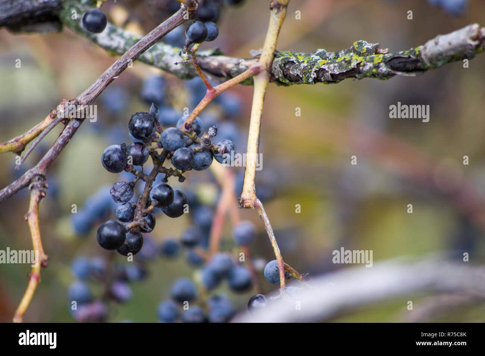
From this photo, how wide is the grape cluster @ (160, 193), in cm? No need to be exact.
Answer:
Somewhere near 3 centimeters.
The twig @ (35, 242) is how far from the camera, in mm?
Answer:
Depth: 167 millimeters.
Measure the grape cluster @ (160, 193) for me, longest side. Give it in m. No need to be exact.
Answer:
Looks like 0.05 meters.
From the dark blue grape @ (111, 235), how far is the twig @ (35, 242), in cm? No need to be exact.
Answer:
roughly 2 centimeters
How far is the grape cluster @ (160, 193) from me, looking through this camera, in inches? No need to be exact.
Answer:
Looks like 7 inches.
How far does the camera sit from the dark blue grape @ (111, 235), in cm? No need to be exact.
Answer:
It's 18 centimeters away.
